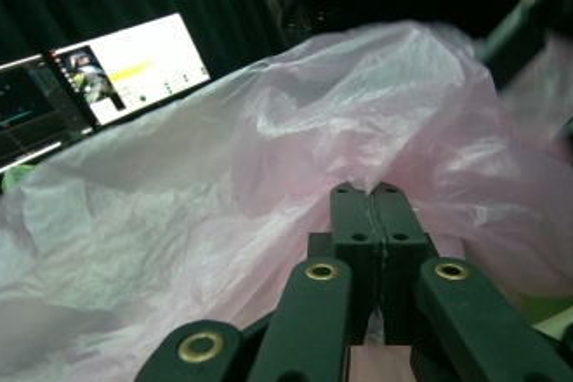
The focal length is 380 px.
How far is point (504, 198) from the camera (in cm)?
12.4
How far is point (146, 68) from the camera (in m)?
1.76
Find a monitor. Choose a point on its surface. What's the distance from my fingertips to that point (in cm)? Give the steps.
Where the fingertips would meet: pixel (367, 230), depth ≈ 11.2 cm
Monitor: pixel (129, 68), depth ≈ 170.9 cm
Ahead = object depth - fingertip depth = 170.9 - 11.2 = 159.7 cm
Right of the fingertips ≈ -93.7 cm
Down from the fingertips ≈ -64.4 cm
Distance = √(ahead² + right² + down²) = √(159.7² + (-93.7)² + (-64.4)²) = 196.0 cm
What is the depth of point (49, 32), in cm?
164.8
